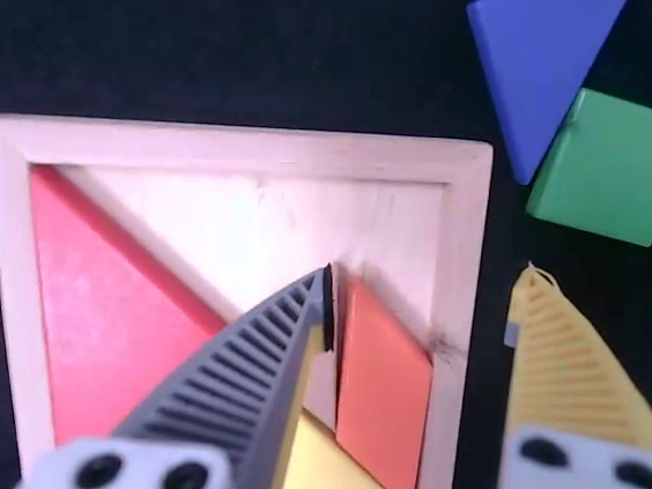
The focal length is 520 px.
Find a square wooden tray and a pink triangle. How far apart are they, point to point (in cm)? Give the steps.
Square wooden tray: pixel (386, 206), depth ≈ 13.6 cm
Pink triangle: pixel (124, 321), depth ≈ 13.6 cm
Gap in the image plane ≈ 7.4 cm
Depth gap = 13.6 − 13.6 = 0.0 cm
Distance = √(gap in the image plane² + depth gap²) = √(7.4² + 0.0²) = 7.4 cm
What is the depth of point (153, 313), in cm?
13.6
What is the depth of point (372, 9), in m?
0.12
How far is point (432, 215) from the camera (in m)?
0.14
